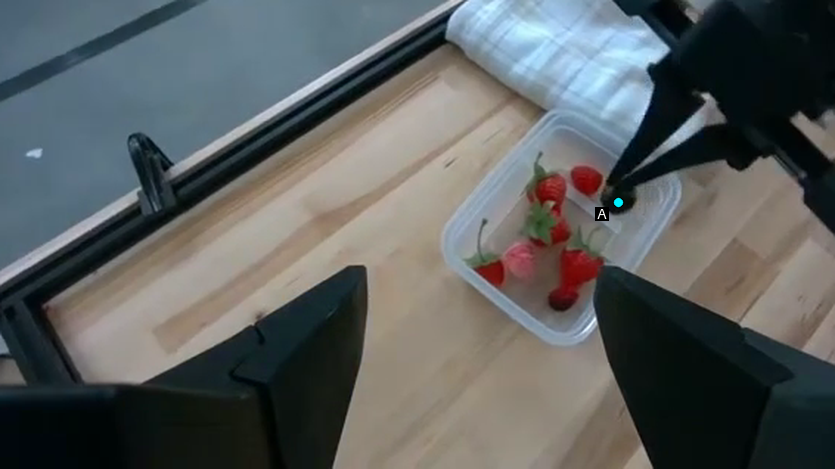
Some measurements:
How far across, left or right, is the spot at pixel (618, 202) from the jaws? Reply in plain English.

Should be 5.3 inches right.

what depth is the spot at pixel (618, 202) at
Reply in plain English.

Estimated at 15.9 inches.

